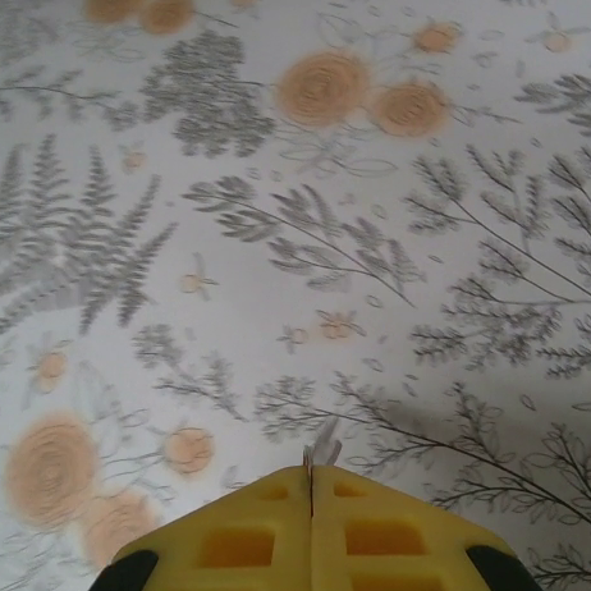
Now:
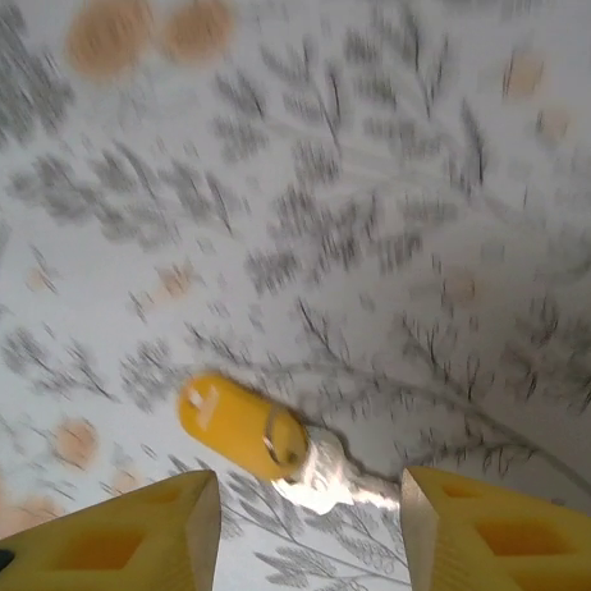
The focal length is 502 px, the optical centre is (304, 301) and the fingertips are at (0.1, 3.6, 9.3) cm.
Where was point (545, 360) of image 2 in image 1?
out of view
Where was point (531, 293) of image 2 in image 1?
out of view
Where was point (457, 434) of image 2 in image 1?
out of view
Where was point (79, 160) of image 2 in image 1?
[265, 189]
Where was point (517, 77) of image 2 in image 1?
out of view
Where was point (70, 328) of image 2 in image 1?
[213, 338]
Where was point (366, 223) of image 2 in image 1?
[541, 330]
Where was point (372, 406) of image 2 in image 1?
[513, 504]
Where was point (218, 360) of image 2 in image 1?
[360, 415]
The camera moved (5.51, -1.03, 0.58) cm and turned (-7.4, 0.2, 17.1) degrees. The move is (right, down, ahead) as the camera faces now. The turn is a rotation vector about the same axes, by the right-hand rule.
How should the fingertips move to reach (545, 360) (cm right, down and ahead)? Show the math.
Same point in image 1: out of view, so can't triangulate
Estimated depth ≈ 13.9 cm
Right of the camera = (x - centre x) × depth / focal length = (545 - 304) × 13.9 / 502 = 6.7 cm
Down from the camera = (y - centre y) × depth / focal length = (360 - 301) × 13.9 / 502 = 1.6 cm
From the fingertips = (right, down, depth) - fingertips = (6.7, 1.6, 13.9) - (0.1, 3.6, 9.3) = (6.6, -2.0, 4.6) cm
Between the fingers? no
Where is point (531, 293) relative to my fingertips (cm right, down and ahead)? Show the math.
Same point in image 1: out of view, so can't triangulate
Estimated depth ≈ 14.3 cm
Right of the camera = (x - centre x) × depth / focal length = (531 - 304) × 14.3 / 502 = 6.5 cm
Down from the camera = (y - centre y) × depth / focal length = (293 - 301) × 14.3 / 502 = -0.2 cm
From the fingertips = (right, down, depth) - fingertips = (6.5, -0.2, 14.3) - (0.1, 3.6, 9.3) = (6.4, -3.8, 5.0) cm
Between the fingers? no
